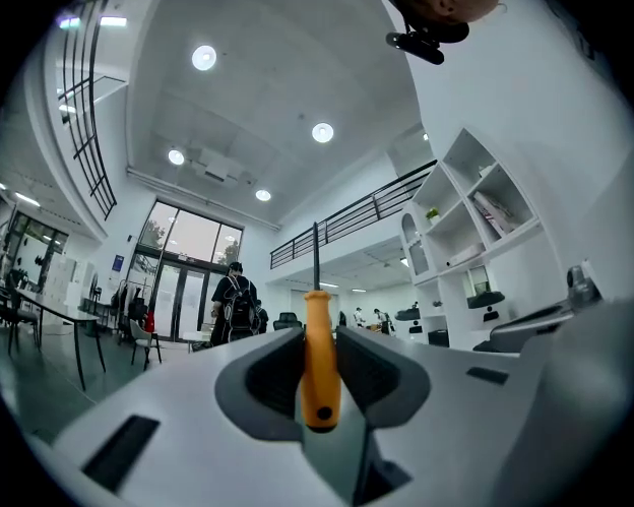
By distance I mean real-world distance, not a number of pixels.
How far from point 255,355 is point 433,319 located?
1407 millimetres

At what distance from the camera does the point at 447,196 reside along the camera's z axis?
3.119 ft

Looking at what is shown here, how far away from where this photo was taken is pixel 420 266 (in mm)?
1057

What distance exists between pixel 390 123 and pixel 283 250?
5099 millimetres

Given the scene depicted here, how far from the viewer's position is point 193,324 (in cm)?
375.3

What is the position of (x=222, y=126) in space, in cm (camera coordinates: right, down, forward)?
(-253.4, -339.1, 304.4)

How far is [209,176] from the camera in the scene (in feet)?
12.317

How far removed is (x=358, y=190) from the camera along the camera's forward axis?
3950 mm

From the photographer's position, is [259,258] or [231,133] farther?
[259,258]

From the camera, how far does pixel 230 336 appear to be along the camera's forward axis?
1.342 meters

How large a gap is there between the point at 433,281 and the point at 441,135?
6.360ft

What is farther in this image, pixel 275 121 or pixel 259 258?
pixel 259 258

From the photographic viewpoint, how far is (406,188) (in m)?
2.971

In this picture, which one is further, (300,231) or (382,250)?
(300,231)

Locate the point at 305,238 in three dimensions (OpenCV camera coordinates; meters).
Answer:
(-0.370, -0.484, 4.848)

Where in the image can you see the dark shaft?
[315,254]

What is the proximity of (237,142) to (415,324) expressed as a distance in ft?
18.375

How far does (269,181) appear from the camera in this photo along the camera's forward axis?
16.251 ft
